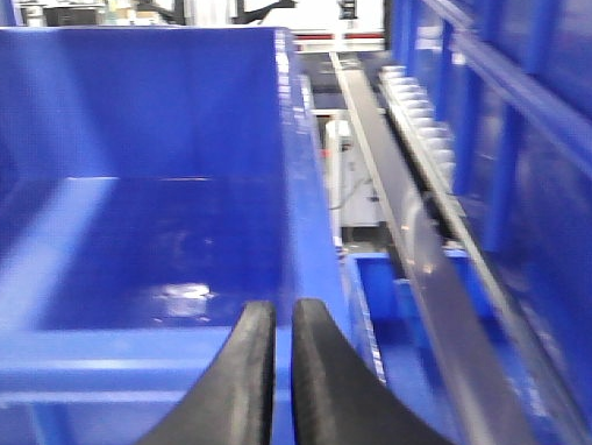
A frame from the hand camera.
From the lens, the point at <48, 315> is about 45.8 cm away.
Along the camera's viewing axis, the point at <59, 295> is 47.9 cm out.
The camera's distance to the point at <475, 117> comes out to 56.0 cm.
The camera depth at the point at <232, 275> is 50.5 cm.
Of the point at <275, 79> and the point at <120, 426>, the one farther from the camera is the point at <275, 79>.
